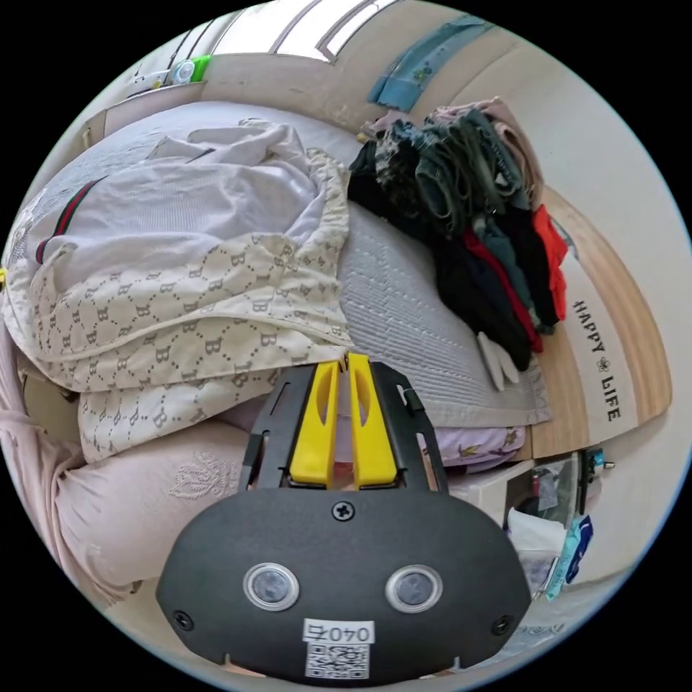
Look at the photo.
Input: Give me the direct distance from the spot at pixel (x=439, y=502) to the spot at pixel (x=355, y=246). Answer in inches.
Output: 10.2 inches
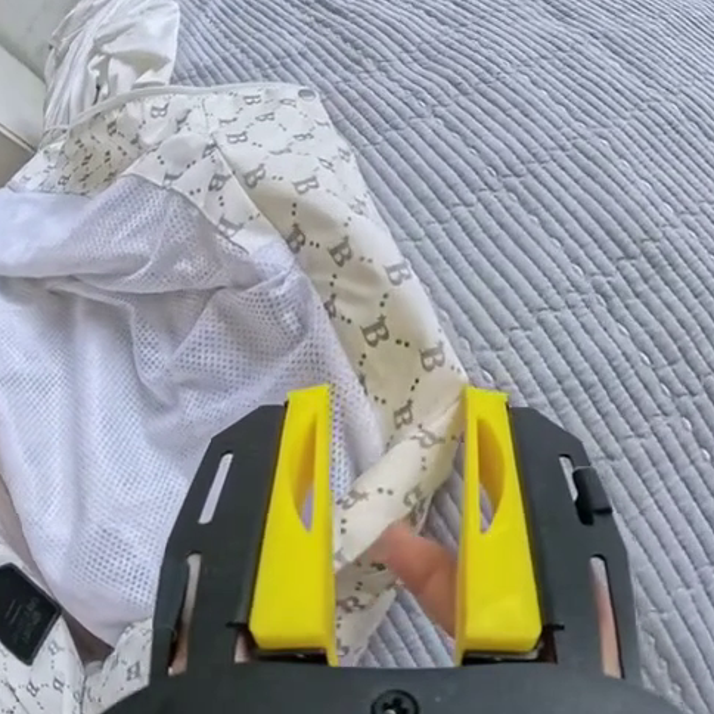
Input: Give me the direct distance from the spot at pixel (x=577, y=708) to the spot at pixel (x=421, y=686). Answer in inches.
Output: 0.8 inches
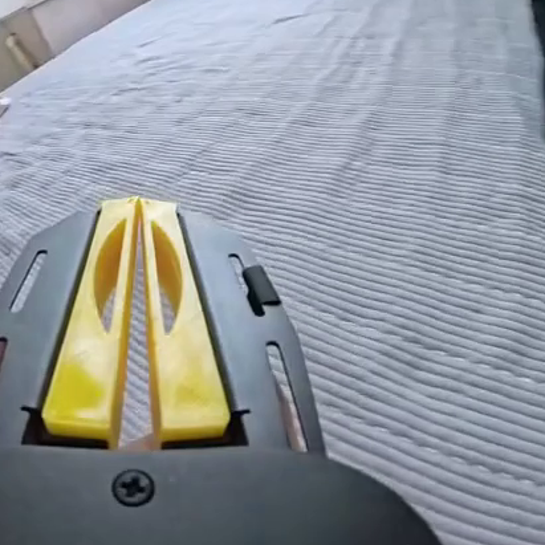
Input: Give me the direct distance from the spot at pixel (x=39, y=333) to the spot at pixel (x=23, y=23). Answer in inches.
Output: 71.8 inches
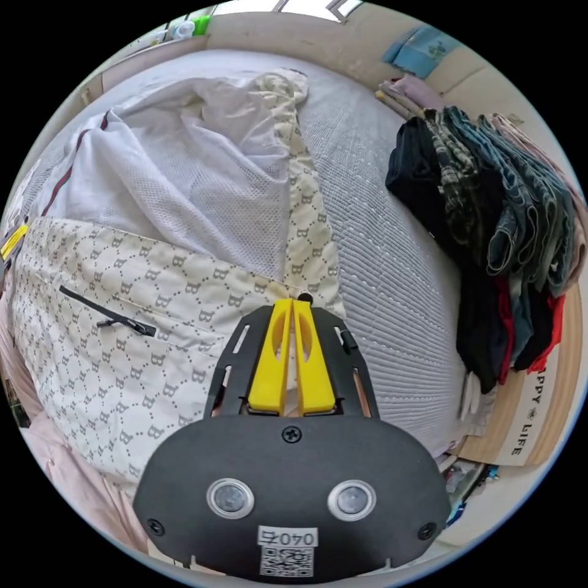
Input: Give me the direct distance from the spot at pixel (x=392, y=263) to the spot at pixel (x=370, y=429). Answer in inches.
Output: 9.8 inches
